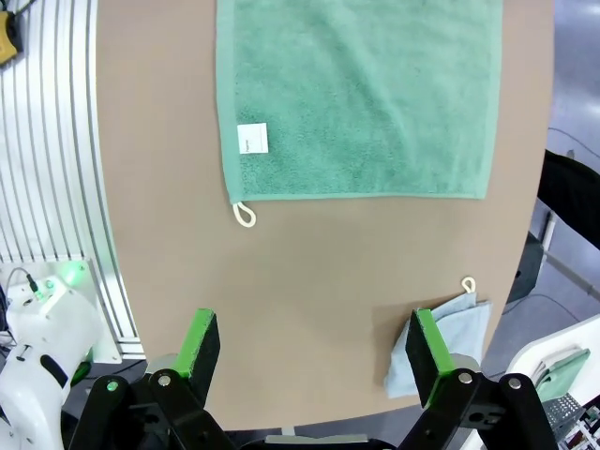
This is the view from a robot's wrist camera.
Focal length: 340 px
gripper aperture needed for the label, in cm?
Answer: 3.0 cm.
Estimate depth: the blue towel seen at (x=459, y=319). (Unit: cm)
Answer: 48.8 cm.
Depth of the label from the viewer, in cm?
Answer: 34.7 cm.
From the camera, how far is the green towel seen at (x=361, y=94), in cm?
Answer: 34.3 cm.
